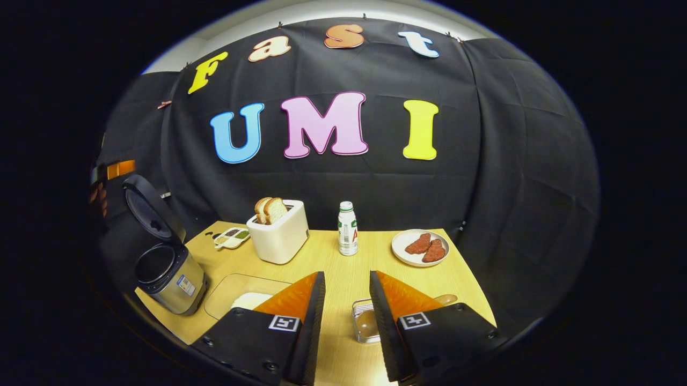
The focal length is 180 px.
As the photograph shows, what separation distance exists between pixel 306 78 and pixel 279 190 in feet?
2.005

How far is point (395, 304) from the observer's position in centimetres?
8.6

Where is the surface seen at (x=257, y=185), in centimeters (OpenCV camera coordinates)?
(-41.4, -6.9, 75.2)

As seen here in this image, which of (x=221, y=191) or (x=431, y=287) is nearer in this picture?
(x=431, y=287)

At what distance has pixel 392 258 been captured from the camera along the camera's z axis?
50.2 centimetres

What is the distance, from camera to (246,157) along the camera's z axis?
0.699 m

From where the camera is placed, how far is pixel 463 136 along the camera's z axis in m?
0.628

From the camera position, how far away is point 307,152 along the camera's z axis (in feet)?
2.288

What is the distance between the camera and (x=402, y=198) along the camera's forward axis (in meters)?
0.747

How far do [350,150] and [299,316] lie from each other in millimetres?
687

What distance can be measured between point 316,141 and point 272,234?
1.506ft

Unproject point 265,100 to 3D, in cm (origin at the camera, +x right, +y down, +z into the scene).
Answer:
(-35.9, -51.1, 60.7)

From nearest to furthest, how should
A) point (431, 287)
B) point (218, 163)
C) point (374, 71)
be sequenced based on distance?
point (431, 287)
point (374, 71)
point (218, 163)

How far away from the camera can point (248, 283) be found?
31.6cm

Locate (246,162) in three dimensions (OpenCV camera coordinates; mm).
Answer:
(-466, -194, 711)

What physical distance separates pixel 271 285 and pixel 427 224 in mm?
757

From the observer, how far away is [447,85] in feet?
1.775

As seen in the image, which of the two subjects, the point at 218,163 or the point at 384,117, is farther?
the point at 218,163

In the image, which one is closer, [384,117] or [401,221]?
[384,117]

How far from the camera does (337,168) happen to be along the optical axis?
717 millimetres

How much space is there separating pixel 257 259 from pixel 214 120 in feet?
2.640

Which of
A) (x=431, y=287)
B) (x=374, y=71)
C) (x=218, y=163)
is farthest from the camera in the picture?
(x=218, y=163)

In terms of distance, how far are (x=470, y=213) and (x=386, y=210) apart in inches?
18.89
